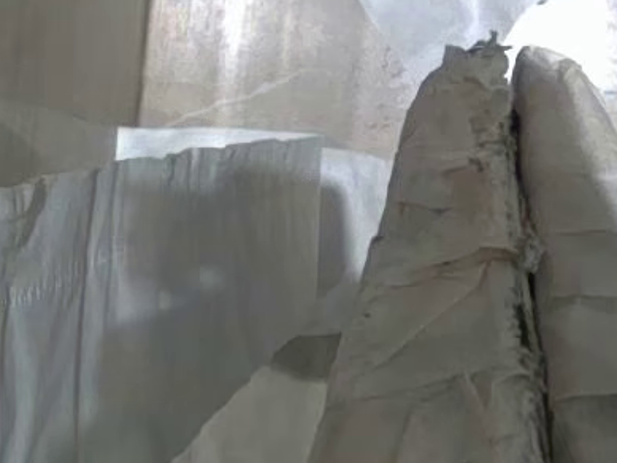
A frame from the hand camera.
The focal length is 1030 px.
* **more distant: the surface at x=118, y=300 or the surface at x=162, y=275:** the surface at x=162, y=275
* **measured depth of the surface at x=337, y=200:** 23.9 inches
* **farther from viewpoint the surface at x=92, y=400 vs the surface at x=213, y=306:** the surface at x=213, y=306
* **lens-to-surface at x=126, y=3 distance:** 22.8 inches
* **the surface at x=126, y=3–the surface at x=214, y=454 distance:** 11.0 inches
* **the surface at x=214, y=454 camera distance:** 26.0 inches
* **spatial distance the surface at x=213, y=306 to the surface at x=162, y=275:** 2.4 inches
